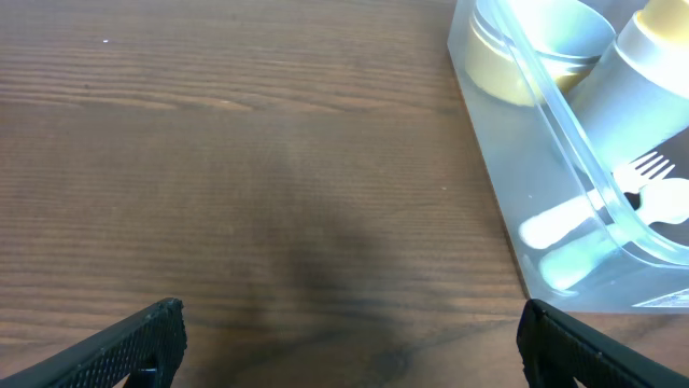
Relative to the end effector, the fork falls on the right.
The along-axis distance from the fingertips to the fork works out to 0.10 meters.
